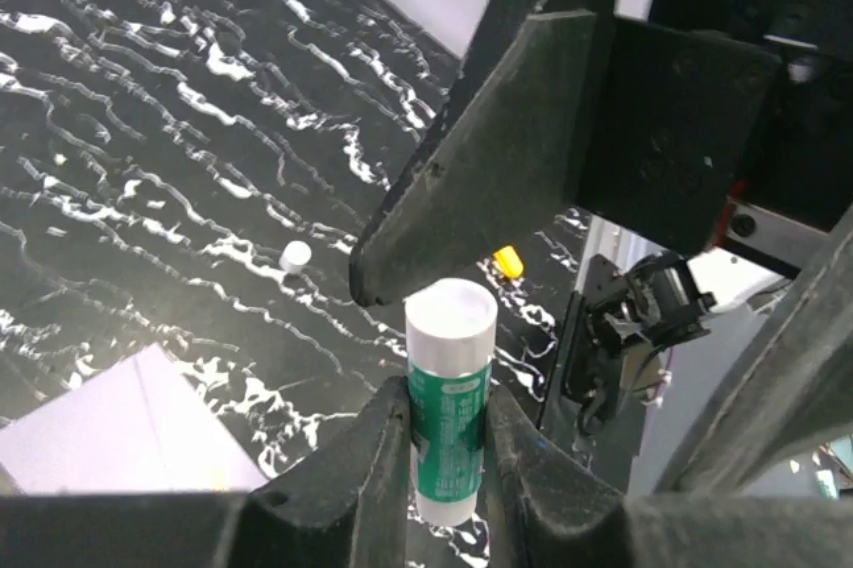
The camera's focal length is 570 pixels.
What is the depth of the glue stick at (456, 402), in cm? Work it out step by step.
Actual size: about 1.7 cm
Endpoints: (411, 402), (485, 402)
Size in pixels = 485 - 411 = 74 px
Depth = focal length * actual size / size in pixels = 570 * 1.7 / 74 = 13.1 cm
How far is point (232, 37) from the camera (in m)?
0.529
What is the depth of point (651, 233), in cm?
15.0
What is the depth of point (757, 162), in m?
0.137
